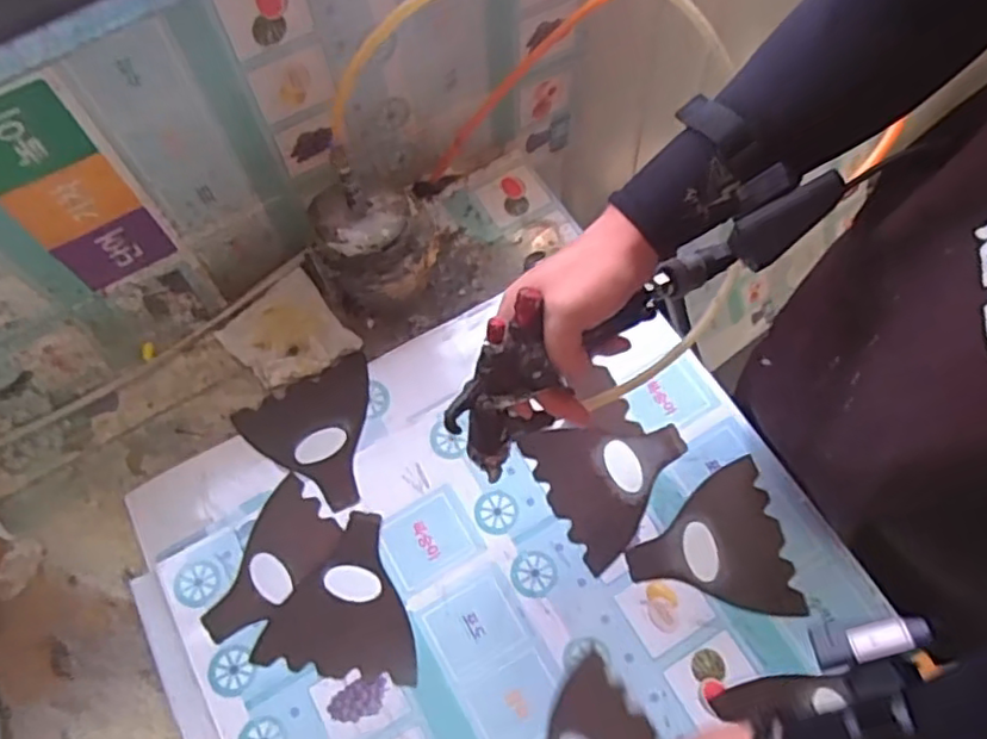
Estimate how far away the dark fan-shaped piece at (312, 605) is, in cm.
62.3
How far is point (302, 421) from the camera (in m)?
0.673
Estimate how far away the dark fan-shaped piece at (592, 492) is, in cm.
65.7
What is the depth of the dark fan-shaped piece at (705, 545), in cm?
62.1
